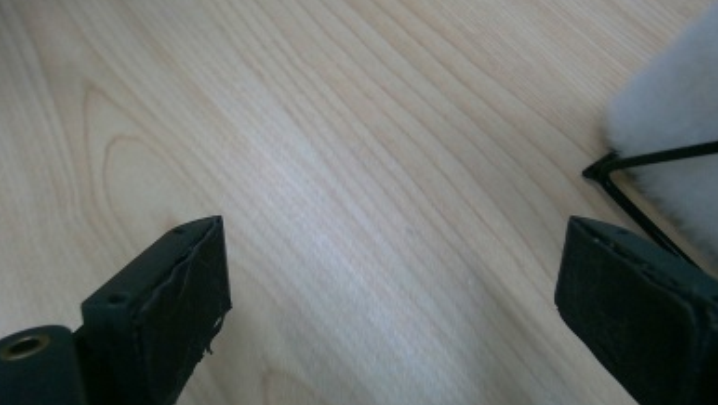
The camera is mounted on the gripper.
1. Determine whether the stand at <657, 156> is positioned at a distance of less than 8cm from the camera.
no
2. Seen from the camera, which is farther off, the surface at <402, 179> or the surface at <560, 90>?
the surface at <560, 90>
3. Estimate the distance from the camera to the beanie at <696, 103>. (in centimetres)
10.7cm
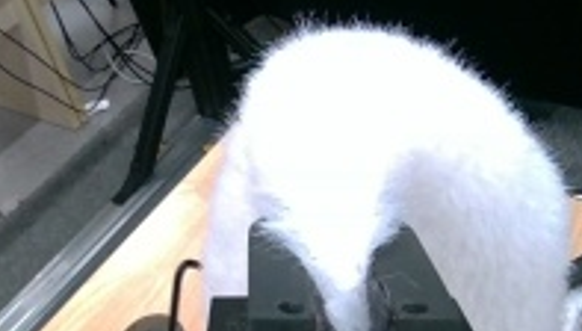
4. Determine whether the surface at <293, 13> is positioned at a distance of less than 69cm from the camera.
no
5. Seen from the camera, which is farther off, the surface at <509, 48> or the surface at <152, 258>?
the surface at <509, 48>
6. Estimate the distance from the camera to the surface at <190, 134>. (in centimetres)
160.0cm
